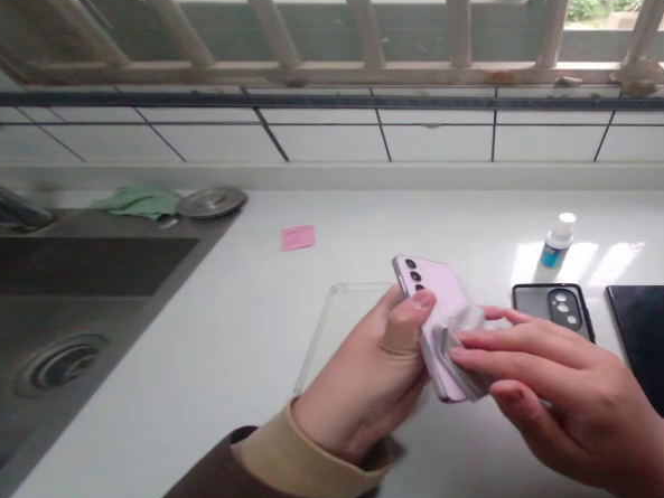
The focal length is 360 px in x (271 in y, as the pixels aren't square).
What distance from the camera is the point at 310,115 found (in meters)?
0.481

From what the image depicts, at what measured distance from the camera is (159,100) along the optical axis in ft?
1.738

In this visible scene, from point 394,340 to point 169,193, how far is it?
1.654 feet

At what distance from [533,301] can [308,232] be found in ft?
1.027

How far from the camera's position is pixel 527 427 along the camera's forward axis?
185 mm

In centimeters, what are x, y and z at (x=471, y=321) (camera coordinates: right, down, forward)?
(10.5, 7.8, 27.3)

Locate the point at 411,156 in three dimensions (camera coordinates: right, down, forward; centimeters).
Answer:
(10.5, -17.3, 49.6)

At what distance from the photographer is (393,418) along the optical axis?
26.7 centimetres

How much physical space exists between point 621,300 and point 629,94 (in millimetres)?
320

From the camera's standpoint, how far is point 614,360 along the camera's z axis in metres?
0.189

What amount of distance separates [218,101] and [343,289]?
13.47 inches

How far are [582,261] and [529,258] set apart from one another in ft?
0.212

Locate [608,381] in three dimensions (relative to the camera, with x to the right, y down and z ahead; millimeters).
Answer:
(151, 105, 175)

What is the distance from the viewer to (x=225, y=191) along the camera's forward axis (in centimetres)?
62.2

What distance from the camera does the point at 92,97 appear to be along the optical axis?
554 millimetres

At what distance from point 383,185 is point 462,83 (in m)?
0.217

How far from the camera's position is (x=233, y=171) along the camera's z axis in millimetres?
613

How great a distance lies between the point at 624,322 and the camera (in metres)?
0.299
